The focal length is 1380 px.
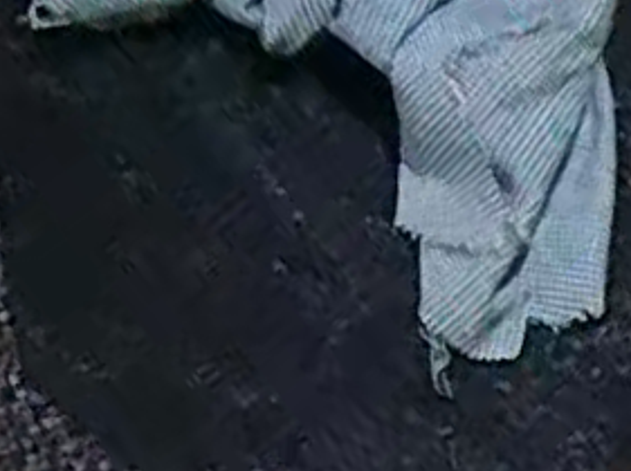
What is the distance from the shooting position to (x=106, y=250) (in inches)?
27.71

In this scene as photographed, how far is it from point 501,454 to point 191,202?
0.660 ft

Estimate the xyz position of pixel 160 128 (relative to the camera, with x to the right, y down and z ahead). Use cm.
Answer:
(-7.9, -5.5, 72.3)

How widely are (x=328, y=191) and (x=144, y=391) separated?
0.136 meters

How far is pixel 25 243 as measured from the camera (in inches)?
28.90

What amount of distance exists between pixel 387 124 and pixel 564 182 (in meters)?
0.105

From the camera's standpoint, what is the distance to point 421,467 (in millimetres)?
651

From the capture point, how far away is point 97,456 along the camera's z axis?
0.666m

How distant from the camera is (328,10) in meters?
0.670

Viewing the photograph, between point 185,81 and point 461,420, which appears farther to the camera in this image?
point 185,81

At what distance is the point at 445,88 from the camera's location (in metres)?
0.651

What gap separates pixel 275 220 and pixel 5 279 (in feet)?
0.473

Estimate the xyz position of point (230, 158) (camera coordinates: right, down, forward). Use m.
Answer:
(-0.044, -0.040, 0.719)

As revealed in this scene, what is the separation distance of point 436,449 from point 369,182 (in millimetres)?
140

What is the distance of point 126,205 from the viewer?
2.334ft

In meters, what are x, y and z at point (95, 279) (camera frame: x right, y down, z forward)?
(-0.108, 0.021, 0.702)

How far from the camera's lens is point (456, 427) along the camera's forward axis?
25.67 inches

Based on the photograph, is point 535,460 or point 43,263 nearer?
point 535,460

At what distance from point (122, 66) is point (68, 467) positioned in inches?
7.97

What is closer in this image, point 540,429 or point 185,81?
point 540,429

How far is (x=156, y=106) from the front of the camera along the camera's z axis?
723 millimetres
